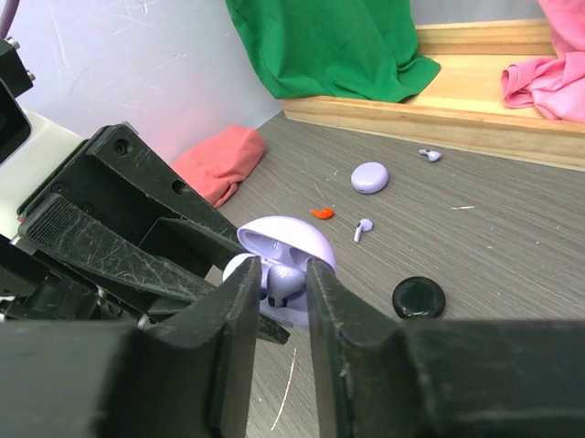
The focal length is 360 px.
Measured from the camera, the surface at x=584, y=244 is 334 mm away.
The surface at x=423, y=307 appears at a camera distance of 331 mm.
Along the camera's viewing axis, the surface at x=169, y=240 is 199 mm out.
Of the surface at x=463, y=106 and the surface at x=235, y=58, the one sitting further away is the surface at x=235, y=58.
